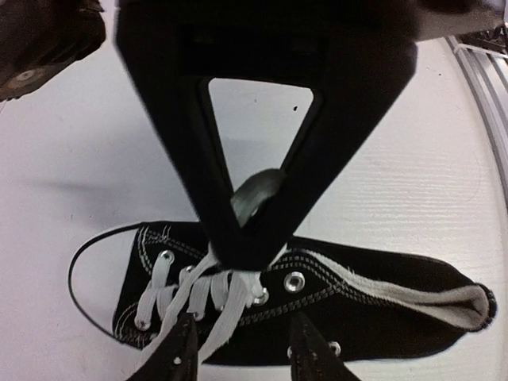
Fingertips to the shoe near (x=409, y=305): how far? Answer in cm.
7.7cm
